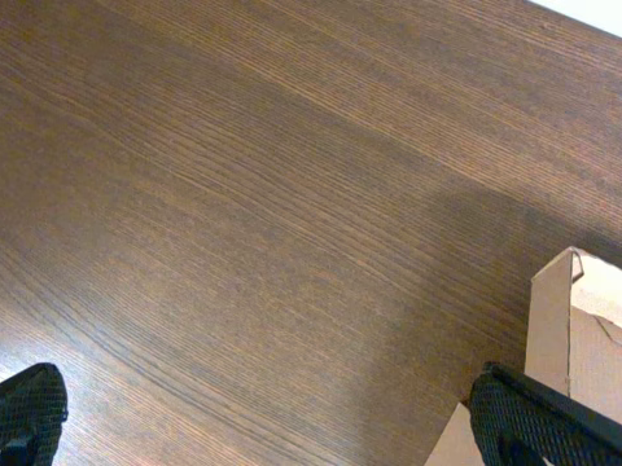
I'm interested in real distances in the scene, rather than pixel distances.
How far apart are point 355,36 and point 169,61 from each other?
0.16 metres

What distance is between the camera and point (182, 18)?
36.7 cm

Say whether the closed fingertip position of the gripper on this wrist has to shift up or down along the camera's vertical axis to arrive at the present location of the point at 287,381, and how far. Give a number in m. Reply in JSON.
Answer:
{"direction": "down", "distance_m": 0.086}

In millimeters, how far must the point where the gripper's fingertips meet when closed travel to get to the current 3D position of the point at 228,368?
265

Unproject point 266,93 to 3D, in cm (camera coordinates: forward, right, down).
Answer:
(35.8, -3.9, -11.9)

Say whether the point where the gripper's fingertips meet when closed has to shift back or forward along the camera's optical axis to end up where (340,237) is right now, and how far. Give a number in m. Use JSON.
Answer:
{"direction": "forward", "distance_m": 0.252}

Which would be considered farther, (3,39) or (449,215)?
(3,39)

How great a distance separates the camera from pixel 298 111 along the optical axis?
35.6 cm

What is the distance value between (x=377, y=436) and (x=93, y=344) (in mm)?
248

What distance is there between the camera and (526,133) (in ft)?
1.14

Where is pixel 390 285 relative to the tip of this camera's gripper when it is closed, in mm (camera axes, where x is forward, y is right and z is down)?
(248, 72, 8)

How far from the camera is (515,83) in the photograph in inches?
13.82

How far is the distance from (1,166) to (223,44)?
0.23 m

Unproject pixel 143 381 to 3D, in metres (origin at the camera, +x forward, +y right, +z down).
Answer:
(0.343, -0.142, 0.125)

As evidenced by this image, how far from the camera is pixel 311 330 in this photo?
34.2 cm

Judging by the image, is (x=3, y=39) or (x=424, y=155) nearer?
(x=424, y=155)

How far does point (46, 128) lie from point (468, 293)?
1.287 feet

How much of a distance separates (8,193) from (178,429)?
26.0cm

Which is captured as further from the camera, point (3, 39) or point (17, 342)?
point (3, 39)

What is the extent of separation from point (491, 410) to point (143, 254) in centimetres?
31.9

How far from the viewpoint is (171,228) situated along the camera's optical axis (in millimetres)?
352

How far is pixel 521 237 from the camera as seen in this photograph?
34.2cm

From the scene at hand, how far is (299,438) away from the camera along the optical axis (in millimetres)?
335

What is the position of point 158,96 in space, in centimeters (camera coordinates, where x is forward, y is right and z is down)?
(36.2, -13.5, -12.1)

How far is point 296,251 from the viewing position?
34.7 cm
